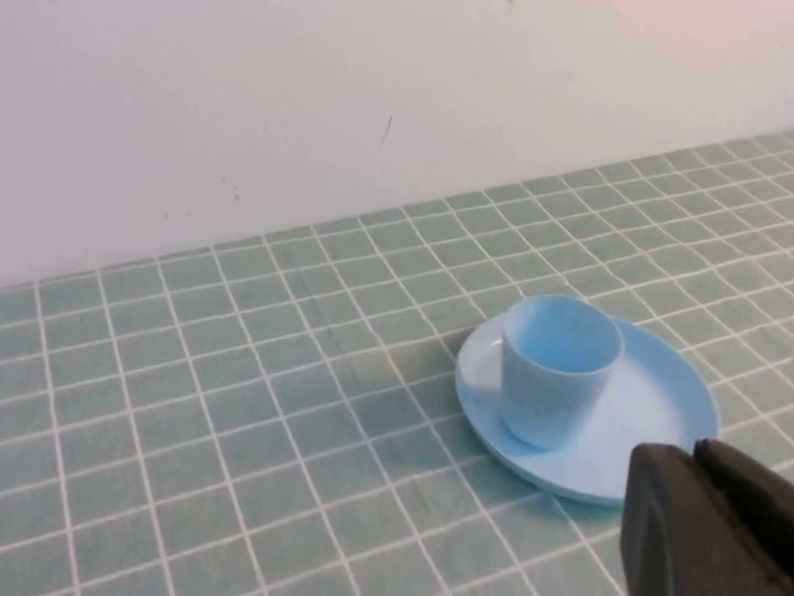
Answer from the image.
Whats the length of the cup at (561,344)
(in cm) 9.8 centimetres
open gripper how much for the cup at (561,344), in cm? 6.7 centimetres
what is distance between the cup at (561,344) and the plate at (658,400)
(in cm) 9.2 centimetres
